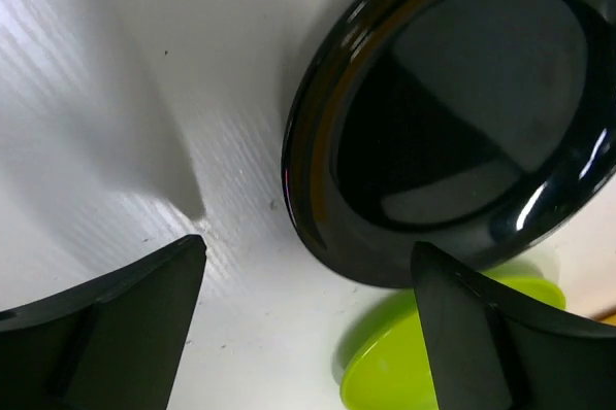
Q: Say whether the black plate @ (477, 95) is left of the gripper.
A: No.
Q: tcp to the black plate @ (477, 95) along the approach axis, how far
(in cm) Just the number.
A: 3.8
